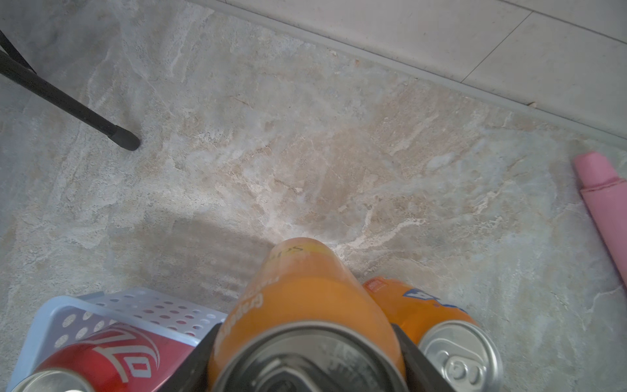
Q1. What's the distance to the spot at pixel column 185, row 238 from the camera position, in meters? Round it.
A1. 0.25

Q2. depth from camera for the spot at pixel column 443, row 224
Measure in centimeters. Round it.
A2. 26

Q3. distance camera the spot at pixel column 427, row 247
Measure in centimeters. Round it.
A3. 25

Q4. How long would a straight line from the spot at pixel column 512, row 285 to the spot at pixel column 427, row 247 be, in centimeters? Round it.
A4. 10

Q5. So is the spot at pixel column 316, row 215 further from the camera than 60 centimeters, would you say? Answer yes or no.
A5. no

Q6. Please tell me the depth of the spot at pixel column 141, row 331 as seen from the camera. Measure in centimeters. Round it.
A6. 17

